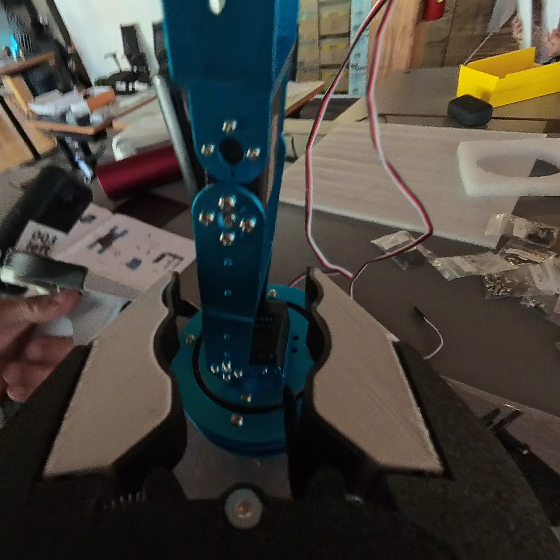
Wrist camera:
Quick one: the spot at pixel (254,61) nearer the lens than the spot at pixel (474,520)? Return a boolean.
False
depth of the spot at pixel (487,28)
191 in.
Range to the spot at pixel (354,159)?
The camera is 21 in from the spot at pixel (354,159).
Tell me how far into the scene the spot at pixel (492,63) sits, measured from the camera.
Its depth is about 54 in.
From this vantage point, how far off is the spot at pixel (308,209)?
17 in, roughly.
What's the z-distance of the spot at pixel (288,293) from the camera?
That's 10 in.
